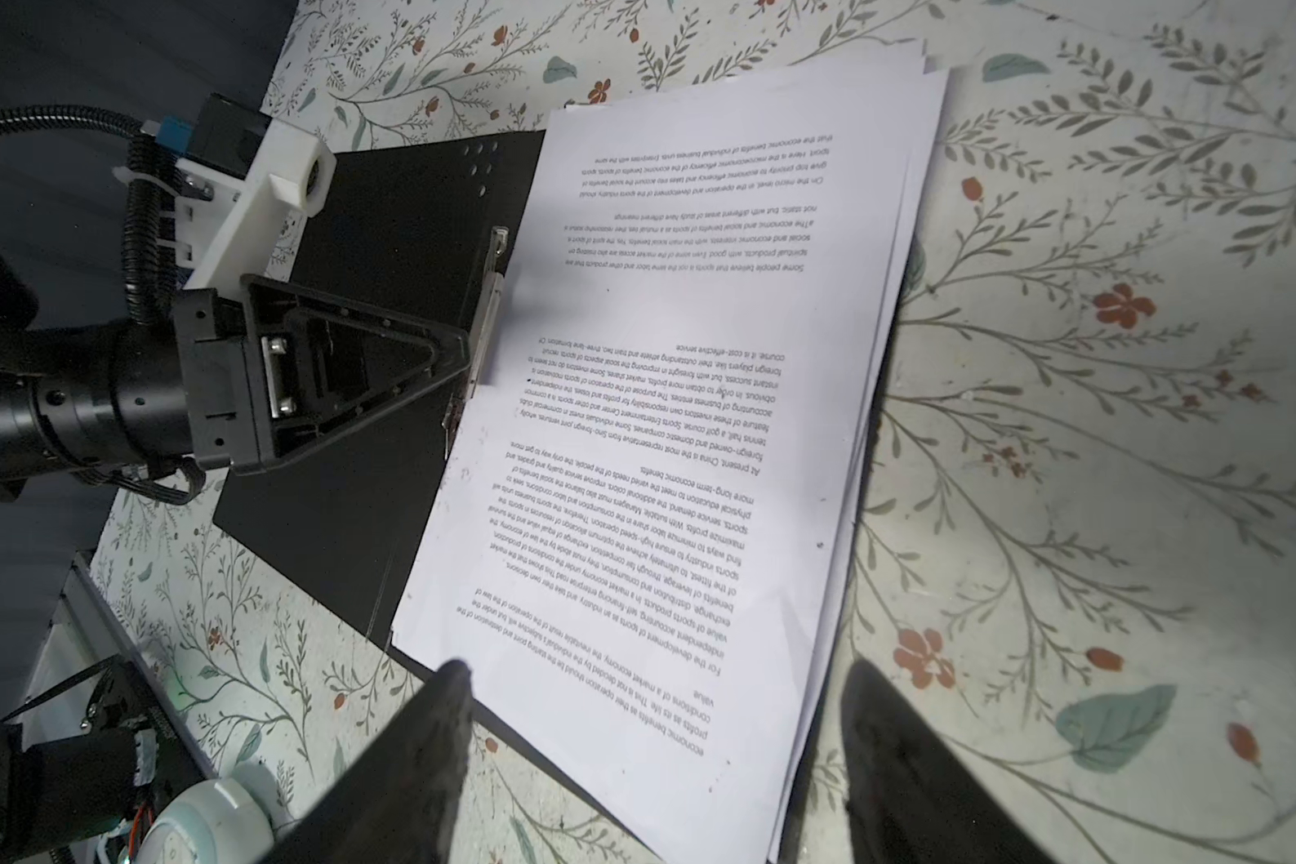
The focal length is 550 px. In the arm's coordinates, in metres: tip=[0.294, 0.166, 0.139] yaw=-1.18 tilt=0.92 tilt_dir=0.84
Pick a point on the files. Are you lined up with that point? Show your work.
Files: pixel (709, 367)
Going straight down, the gripper lands at: (827, 631)
Gap right in the picture: about -0.040 m
Gap up in the picture: about 0.102 m
Picture right, in the arm's axes = (cos(yaw), sin(yaw)) = (cos(-1.18), sin(-1.18)) = (0.381, -0.925)
Picture up, in the arm's axes = (-sin(yaw), cos(yaw)) = (0.925, 0.381)
Move = gap right * picture right + gap up * picture up = -0.040 * (0.381, -0.925) + 0.102 * (0.925, 0.381) = (0.079, 0.076) m
Target = tip + move = (0.294, 0.166) + (0.079, 0.076) = (0.373, 0.242) m
Distance to move = sqrt(0.079^2 + 0.076^2) = 0.110 m
Lined up (within 0.02 m)? 0.110 >= 0.02, so no
